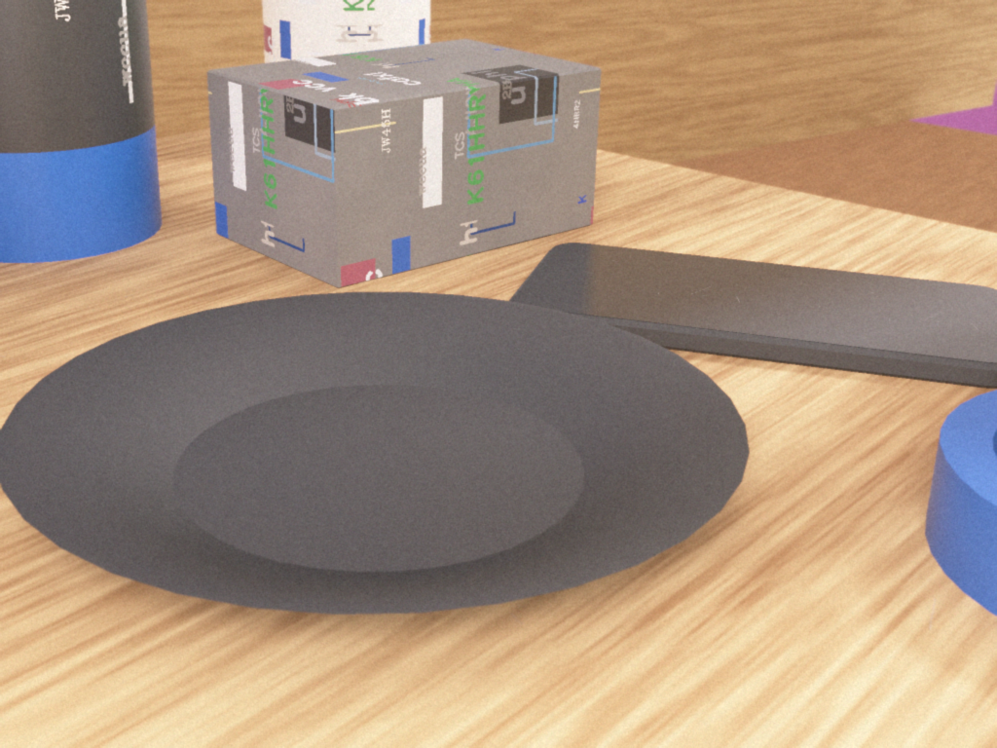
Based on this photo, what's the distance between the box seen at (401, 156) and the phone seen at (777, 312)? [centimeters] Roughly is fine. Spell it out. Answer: Fourteen centimetres
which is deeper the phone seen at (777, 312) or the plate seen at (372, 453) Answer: The phone
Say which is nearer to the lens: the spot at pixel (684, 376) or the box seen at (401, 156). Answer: The spot at pixel (684, 376)
